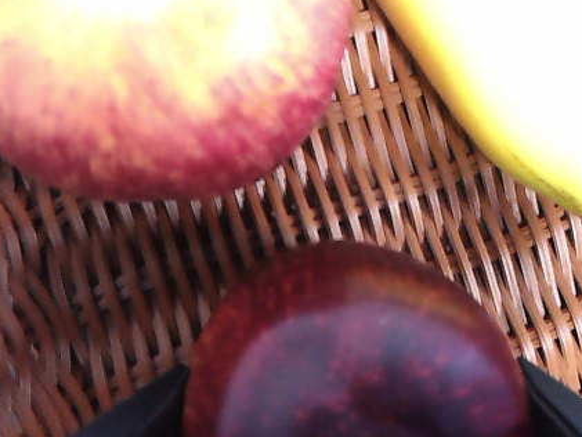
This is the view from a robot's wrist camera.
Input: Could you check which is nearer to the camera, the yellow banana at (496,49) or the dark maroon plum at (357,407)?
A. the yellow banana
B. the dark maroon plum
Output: B
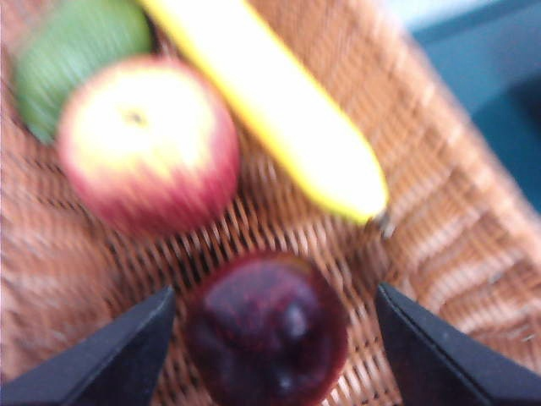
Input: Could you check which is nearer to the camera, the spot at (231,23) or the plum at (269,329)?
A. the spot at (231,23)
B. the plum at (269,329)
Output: B
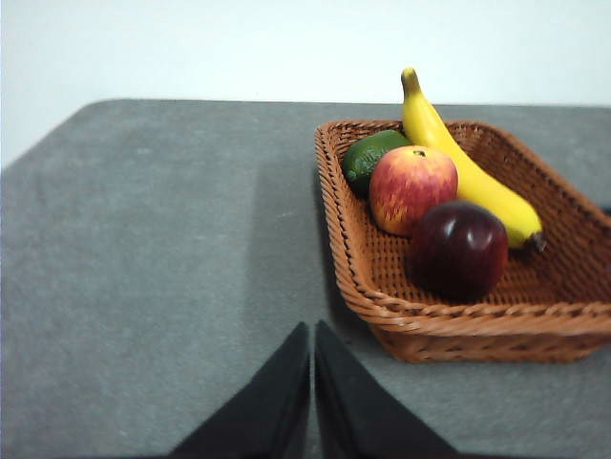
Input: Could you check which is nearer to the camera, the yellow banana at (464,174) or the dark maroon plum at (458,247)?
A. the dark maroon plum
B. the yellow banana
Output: A
